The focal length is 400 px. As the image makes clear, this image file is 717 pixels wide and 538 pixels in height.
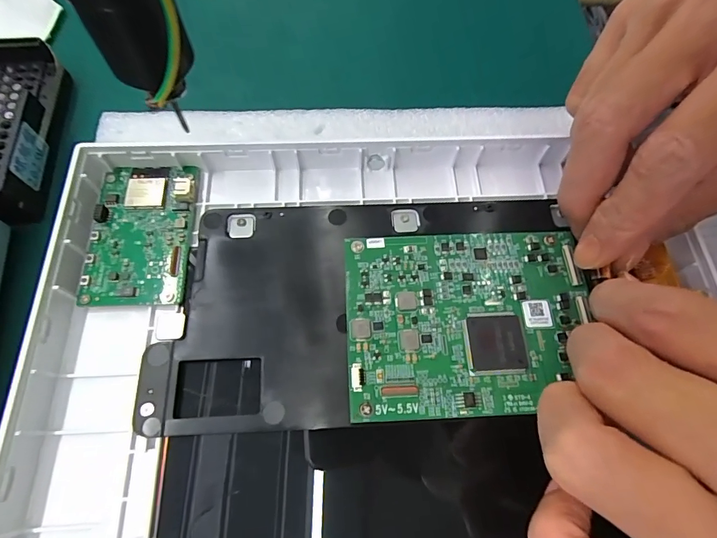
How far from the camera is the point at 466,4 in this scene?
21.54 inches

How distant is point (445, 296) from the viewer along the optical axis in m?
0.15

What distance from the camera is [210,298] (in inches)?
6.16

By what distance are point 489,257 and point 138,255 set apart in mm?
141

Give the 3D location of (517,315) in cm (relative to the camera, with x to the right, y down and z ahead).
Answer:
(6.0, 1.8, 15.3)

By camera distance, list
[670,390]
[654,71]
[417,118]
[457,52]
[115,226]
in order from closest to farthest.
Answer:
1. [670,390]
2. [654,71]
3. [115,226]
4. [417,118]
5. [457,52]

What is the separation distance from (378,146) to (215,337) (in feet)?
0.34

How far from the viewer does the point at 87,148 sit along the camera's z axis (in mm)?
169

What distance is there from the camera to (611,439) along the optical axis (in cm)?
9.2

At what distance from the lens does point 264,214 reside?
0.17m

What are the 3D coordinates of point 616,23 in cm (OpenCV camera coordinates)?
(9.9, -9.4, 15.5)

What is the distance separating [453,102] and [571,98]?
57.9cm

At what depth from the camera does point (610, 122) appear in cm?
13.2

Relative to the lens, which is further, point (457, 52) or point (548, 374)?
point (457, 52)

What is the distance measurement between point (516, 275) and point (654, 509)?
8.8cm

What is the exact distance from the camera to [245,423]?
14.0 centimetres

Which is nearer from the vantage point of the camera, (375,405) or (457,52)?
(375,405)

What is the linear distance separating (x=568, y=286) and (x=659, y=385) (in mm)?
68

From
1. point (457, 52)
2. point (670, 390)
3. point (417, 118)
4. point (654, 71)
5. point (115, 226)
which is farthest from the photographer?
point (457, 52)

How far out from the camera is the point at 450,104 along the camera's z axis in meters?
0.70

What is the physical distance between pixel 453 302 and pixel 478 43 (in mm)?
605

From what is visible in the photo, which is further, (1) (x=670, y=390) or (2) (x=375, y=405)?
(2) (x=375, y=405)

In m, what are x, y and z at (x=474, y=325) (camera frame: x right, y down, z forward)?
(0.043, 0.021, 0.150)
